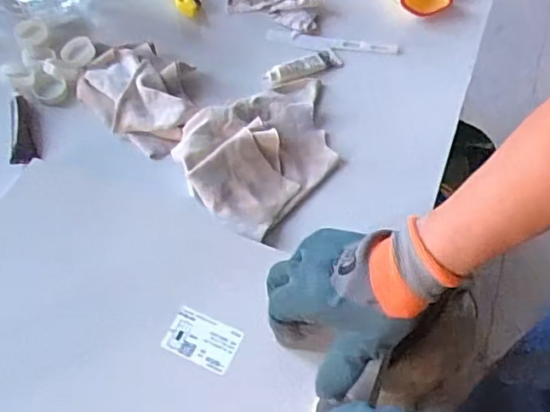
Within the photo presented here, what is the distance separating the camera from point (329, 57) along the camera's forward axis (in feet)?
2.31

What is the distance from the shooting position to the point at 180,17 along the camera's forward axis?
0.73 metres

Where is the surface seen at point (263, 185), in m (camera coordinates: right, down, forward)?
(-0.012, -0.020, 0.585)

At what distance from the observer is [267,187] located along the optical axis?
0.58 metres

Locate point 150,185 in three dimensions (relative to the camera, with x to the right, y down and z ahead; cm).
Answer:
(-13.1, -2.2, 60.3)

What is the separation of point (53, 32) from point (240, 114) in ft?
0.90

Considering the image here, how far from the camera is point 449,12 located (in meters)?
0.74

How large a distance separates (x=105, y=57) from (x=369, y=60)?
31.7 centimetres

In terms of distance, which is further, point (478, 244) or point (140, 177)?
point (140, 177)

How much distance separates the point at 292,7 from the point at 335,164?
0.24 m

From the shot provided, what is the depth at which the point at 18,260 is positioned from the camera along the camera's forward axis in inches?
21.20

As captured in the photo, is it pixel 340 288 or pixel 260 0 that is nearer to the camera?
pixel 340 288

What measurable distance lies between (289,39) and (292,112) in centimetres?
13.7

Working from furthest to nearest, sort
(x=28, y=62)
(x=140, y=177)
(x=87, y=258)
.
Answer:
(x=28, y=62), (x=140, y=177), (x=87, y=258)

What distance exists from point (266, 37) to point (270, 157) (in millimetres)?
215

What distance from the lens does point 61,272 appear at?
1.783 ft

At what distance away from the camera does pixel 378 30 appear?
72.2cm

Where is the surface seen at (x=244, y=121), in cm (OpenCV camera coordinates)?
(-3.3, -9.2, 62.1)

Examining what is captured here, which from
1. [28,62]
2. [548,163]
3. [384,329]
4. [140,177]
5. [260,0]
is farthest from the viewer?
[260,0]

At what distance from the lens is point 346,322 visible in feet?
1.40

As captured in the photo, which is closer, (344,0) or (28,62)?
(28,62)

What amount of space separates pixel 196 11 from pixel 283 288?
0.42 metres

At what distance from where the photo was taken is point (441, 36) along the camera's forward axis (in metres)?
0.72
